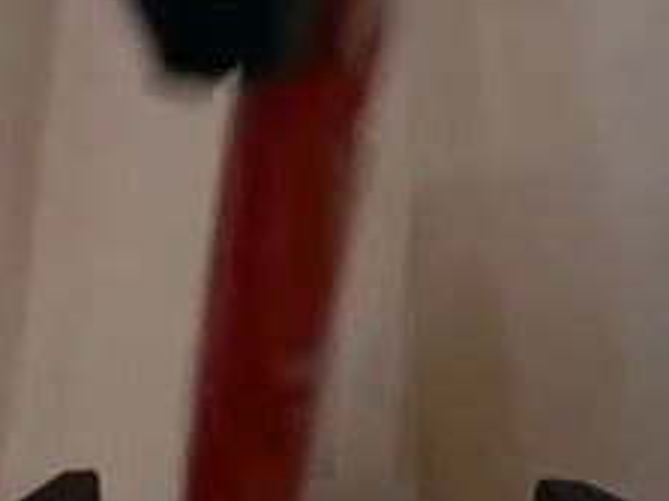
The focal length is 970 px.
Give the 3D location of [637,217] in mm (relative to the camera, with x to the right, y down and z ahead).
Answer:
(68, -7, 228)

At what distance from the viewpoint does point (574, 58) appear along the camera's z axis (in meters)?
0.250

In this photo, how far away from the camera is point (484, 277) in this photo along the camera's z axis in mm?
233

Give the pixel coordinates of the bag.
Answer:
(253, 412)

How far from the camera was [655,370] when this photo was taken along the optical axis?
0.697 feet

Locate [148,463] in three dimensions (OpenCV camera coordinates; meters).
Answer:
(-0.047, 0.053, 0.235)

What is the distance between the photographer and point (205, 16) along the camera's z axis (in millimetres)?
79

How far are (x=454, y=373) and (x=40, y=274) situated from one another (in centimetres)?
12.1

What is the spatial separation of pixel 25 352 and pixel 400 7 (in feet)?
0.453

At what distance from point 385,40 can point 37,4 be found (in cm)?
12.1

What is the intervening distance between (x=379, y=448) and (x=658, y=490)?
60 millimetres

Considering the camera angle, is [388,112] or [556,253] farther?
[388,112]

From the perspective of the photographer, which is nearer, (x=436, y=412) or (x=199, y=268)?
(x=436, y=412)

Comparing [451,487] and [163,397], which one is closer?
[451,487]

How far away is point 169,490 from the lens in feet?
0.757

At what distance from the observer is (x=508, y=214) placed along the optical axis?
0.780ft

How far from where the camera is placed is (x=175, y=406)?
0.788 ft

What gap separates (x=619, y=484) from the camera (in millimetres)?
204
